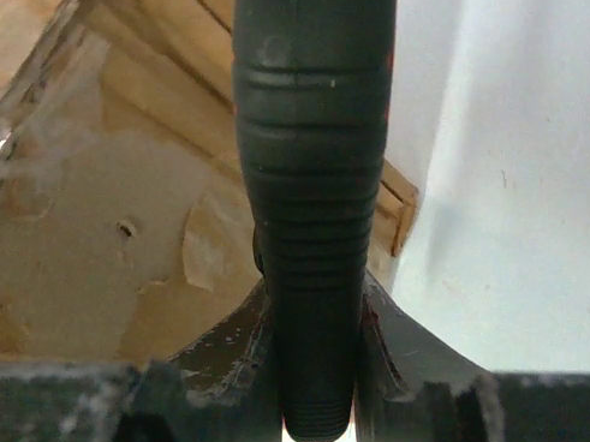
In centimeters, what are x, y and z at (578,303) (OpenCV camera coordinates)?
(12.9, 3.7, 22.7)

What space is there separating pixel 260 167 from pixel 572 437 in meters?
0.052

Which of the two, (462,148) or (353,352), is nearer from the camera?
(353,352)

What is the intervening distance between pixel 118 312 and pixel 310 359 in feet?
0.227

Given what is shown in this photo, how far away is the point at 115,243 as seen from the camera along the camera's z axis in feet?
0.476

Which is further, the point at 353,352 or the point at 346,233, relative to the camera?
the point at 353,352

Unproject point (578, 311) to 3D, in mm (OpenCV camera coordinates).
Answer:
(128, 41, 226)

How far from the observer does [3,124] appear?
115 millimetres

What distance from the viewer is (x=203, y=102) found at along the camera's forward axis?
0.161 metres

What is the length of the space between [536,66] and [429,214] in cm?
10.0

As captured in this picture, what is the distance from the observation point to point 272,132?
6.9cm

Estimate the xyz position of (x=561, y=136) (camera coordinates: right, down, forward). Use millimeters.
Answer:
(136, -43, 255)

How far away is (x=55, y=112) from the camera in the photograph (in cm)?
12.5

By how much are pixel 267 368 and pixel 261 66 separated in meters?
0.058

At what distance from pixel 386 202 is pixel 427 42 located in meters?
0.123

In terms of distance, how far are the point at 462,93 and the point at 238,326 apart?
239 millimetres

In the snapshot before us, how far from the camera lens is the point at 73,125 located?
13.0 centimetres

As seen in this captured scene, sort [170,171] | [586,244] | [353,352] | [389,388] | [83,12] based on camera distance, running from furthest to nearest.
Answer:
[586,244] → [170,171] → [83,12] → [353,352] → [389,388]

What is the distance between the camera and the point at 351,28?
0.063 meters

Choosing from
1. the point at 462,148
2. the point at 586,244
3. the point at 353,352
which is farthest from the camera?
the point at 462,148

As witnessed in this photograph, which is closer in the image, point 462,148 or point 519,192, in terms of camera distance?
point 519,192

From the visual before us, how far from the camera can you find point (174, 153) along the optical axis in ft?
0.514

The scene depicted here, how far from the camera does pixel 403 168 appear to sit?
296 millimetres
